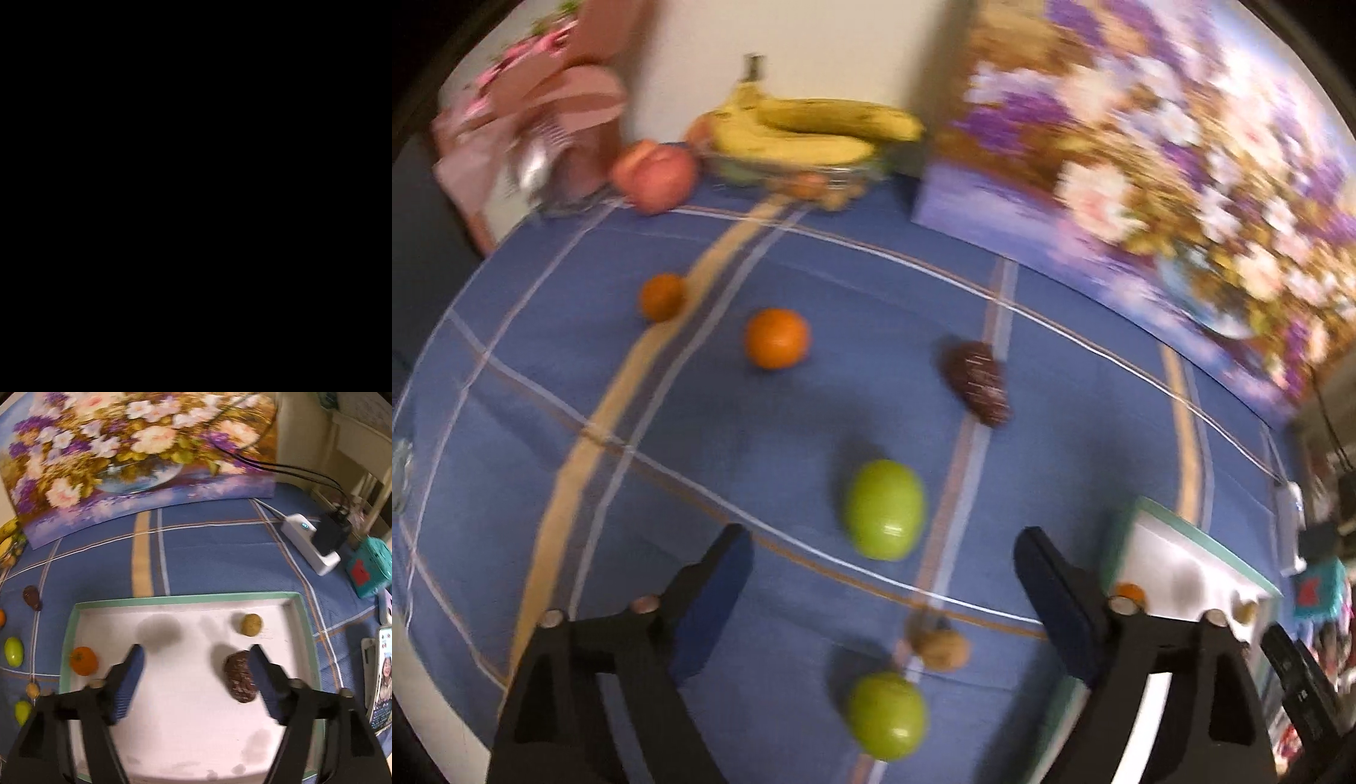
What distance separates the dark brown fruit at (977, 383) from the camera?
approx. 0.218 meters
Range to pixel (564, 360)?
approx. 0.203 meters
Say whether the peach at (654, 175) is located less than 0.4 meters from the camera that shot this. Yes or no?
yes
